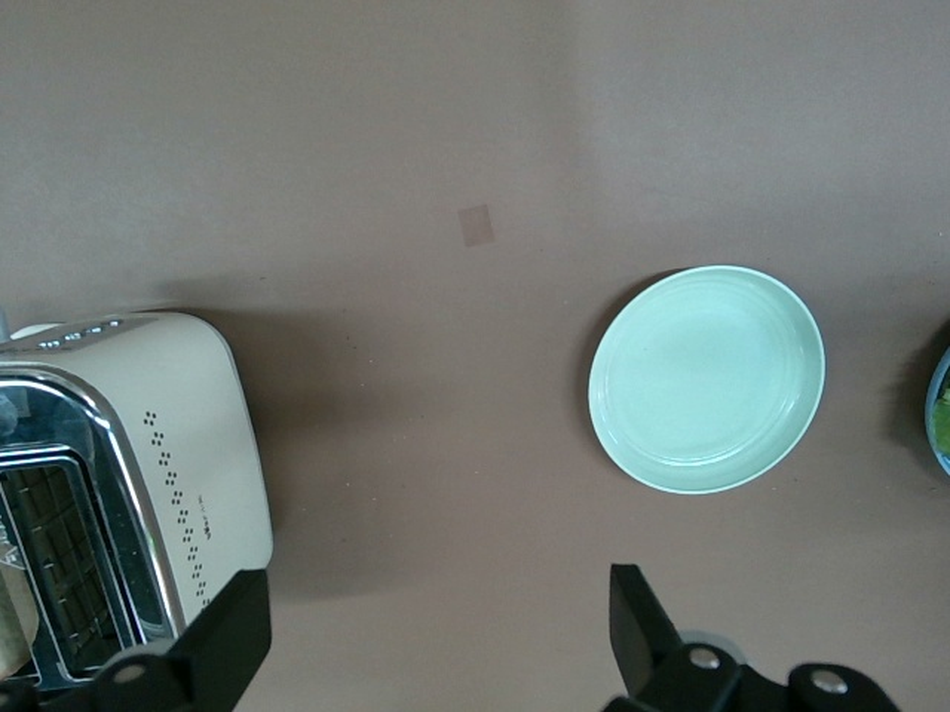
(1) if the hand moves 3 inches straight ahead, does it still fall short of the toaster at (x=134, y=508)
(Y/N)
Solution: Y
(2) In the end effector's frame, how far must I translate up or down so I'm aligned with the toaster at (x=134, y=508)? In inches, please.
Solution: The up/down offset of the toaster at (x=134, y=508) from the tool axis, in the gripper's own frame, is 1.2 inches down.
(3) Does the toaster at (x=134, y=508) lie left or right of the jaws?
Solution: Aligning the TCP with the toaster at (x=134, y=508) requires a shift to the left.
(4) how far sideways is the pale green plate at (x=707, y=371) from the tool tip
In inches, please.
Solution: The sideways correction needed to align the end effector with the pale green plate at (x=707, y=371) is 8.0 inches right.
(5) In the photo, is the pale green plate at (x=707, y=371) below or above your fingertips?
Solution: The pale green plate at (x=707, y=371) appears above the fingertips in the photo.
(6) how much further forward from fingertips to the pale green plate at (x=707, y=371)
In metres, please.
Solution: Counting only the direction the gripper points, the pale green plate at (x=707, y=371) is ahead of the jaw tips by 0.329 metres.
